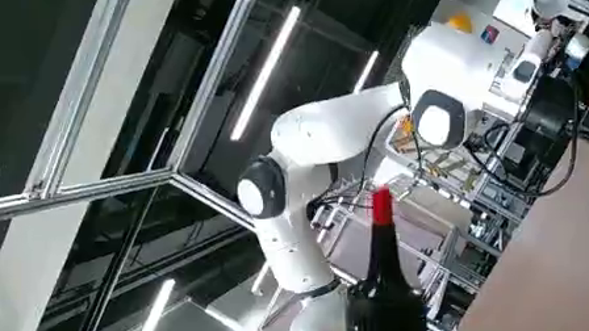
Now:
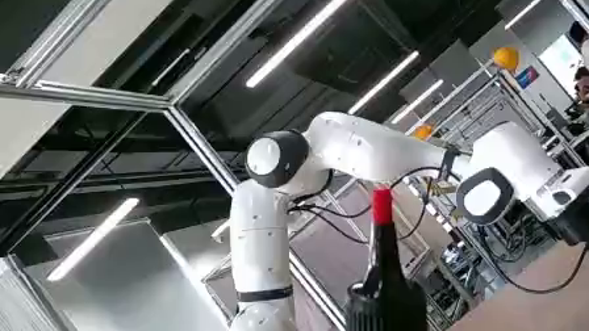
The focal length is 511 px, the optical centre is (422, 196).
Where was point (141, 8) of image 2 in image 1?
[113, 103]
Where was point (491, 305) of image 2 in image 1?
[516, 241]
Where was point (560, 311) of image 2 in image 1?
[569, 215]
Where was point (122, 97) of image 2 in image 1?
[131, 180]
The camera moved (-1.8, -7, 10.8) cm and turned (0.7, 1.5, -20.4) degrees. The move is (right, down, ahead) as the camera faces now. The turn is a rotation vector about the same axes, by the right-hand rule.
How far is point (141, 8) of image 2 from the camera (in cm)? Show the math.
Same point in image 1: (113, 103)
Lens distortion: small
With the camera's turn undone = (113, 103) rotated by (-0.7, -1.5, 20.4) degrees = (148, 3)
Disparity in x = 148 - 141 = 7 px, too small to triangulate
Depth by eye ~ 269.1 cm
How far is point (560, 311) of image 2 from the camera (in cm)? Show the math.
Same point in image 1: (569, 215)
Lens distortion: small
With the camera's turn undone = (569, 215) rotated by (-0.7, -1.5, 20.4) degrees = (538, 268)
Disparity in y = 268 - 311 = -43 px
Pixels from centre = 268 - 196 = 72 px
Depth = (focal length * move down - pixels from centre * move ahead) / disparity = (511 * (-7) - 72 * 10.8) / (-43) = (-3577 - 777.6) / (-43) = -4354.6 / (-43) = 101.3 cm
